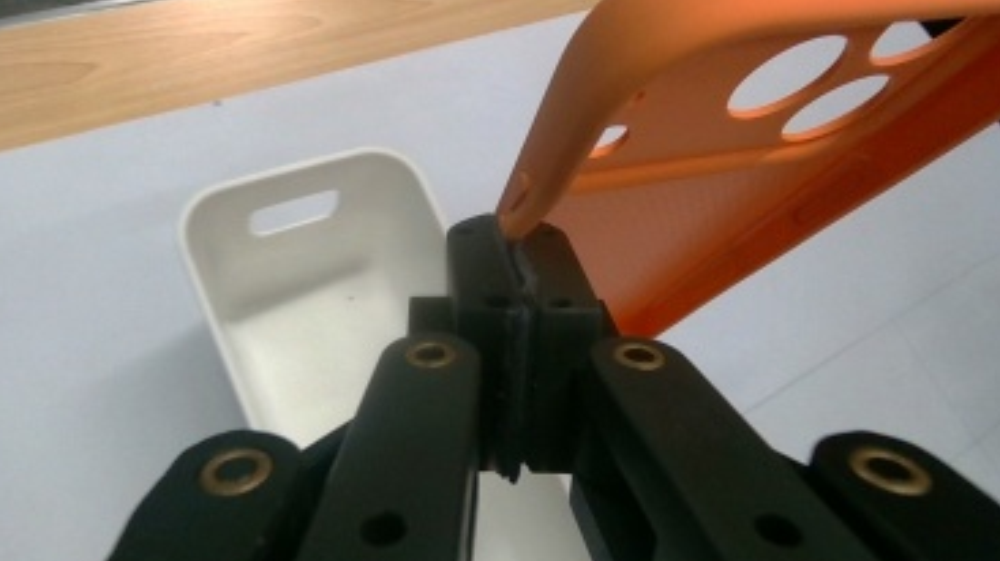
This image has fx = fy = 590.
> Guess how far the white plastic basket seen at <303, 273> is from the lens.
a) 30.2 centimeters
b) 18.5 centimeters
a
